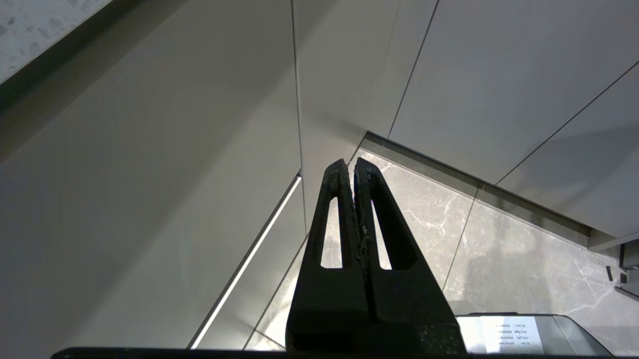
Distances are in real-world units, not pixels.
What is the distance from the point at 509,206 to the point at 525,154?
0.270m

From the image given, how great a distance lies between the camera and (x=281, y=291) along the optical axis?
875 mm

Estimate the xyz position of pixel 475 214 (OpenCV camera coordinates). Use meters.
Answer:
(0.460, 0.090, 0.956)

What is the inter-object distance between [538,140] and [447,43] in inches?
11.99

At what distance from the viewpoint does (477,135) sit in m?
0.772

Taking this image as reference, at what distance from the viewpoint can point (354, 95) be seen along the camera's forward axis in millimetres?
595

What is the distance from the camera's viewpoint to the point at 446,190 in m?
0.990

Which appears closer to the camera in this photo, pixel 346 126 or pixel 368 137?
pixel 346 126

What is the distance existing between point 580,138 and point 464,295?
1.527 ft

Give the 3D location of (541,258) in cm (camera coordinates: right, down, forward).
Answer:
(62.1, 21.0, 90.0)

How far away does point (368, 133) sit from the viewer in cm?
102.7

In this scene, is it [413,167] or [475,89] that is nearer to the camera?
[475,89]

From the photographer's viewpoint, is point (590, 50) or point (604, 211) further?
point (604, 211)

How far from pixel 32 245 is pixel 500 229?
1.026m

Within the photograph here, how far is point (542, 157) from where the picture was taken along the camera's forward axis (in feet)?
2.400

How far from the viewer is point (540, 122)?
0.658 m

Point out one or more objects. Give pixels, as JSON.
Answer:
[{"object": "closed cabinet doors", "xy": [150, 165]}]

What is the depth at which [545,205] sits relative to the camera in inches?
33.76
